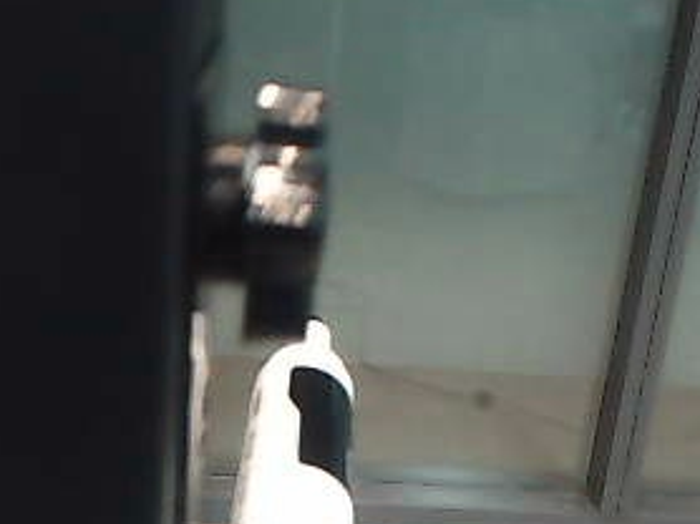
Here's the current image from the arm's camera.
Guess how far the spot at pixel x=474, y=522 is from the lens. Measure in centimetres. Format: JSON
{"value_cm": 174.7}
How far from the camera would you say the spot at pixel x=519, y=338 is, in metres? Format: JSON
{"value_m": 1.673}
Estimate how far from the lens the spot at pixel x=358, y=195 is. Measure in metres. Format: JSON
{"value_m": 1.587}
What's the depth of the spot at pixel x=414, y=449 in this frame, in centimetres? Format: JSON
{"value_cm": 172.8}
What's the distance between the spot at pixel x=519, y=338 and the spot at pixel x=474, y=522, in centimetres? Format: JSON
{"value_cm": 30.7}
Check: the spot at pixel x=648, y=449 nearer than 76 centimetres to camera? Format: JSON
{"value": false}
